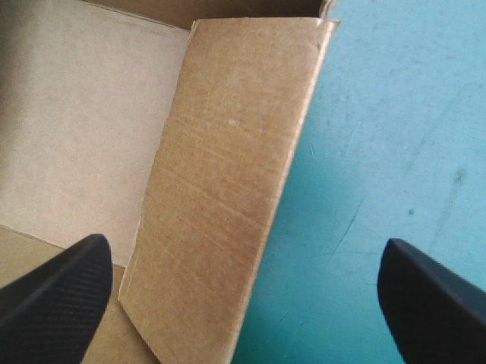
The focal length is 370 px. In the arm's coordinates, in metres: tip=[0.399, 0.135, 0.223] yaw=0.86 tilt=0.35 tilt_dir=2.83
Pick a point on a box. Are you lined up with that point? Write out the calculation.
Box: at (95, 76)
Going straight down, the gripper lands at: (255, 241)
Offset right in the picture ~ -0.126 m
Offset up in the picture ~ 0.087 m
Picture right, in the arm's axes = (cos(yaw), sin(yaw)) = (cos(0.86), sin(0.86)) = (0.652, 0.758)
Picture up, in the arm's axes = (-sin(yaw), cos(yaw)) = (-0.758, 0.652)
Move = offset right * picture right + offset up * picture up = -0.126 * (0.652, 0.758) + 0.087 * (-0.758, 0.652) = (-0.148, -0.039) m
Target = tip + move = (0.399, 0.135) + (-0.148, -0.039) = (0.251, 0.096) m
Distance to move = sqrt((-0.148)**2 + (-0.039)**2) = 0.153 m
Lined up (within 0.02 m)? 0.153 >= 0.02, so no
